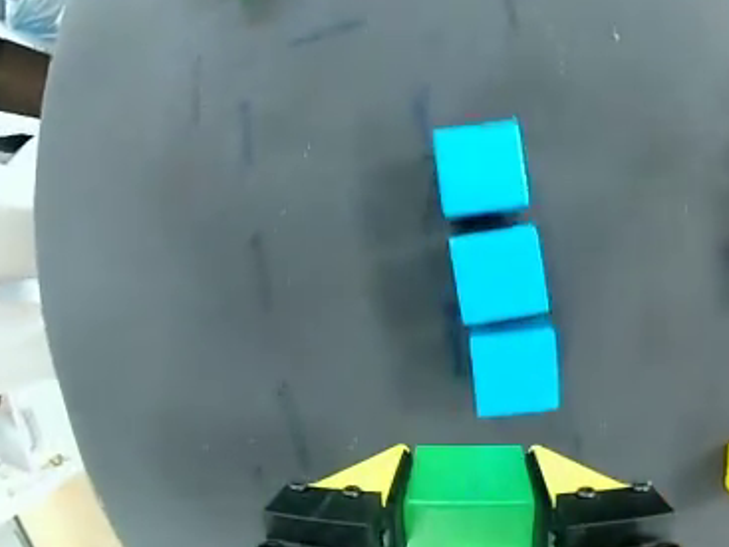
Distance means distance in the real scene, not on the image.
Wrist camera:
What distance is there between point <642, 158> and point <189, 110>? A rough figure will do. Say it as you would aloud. Twenty-two centimetres
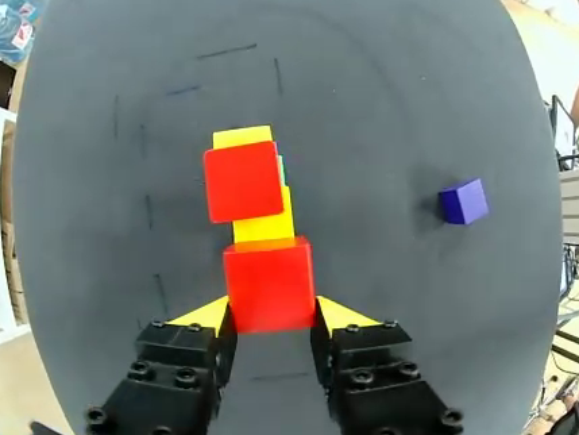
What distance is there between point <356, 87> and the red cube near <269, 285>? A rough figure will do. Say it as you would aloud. Twenty centimetres
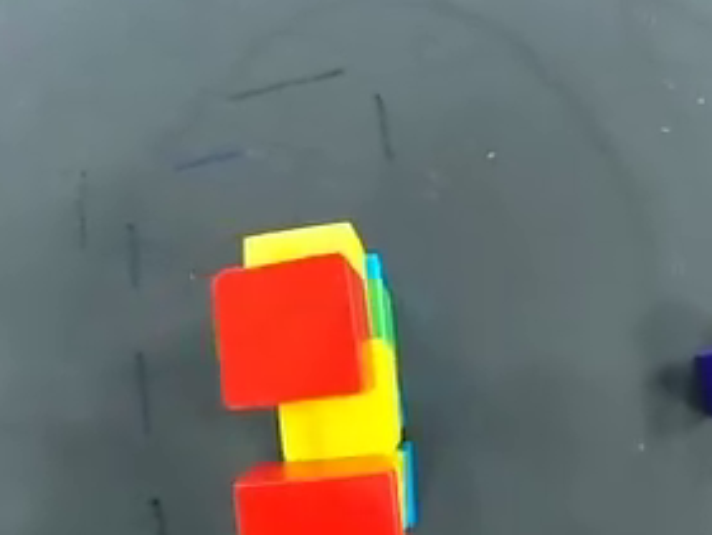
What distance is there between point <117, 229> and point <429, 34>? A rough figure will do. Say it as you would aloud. Nineteen centimetres
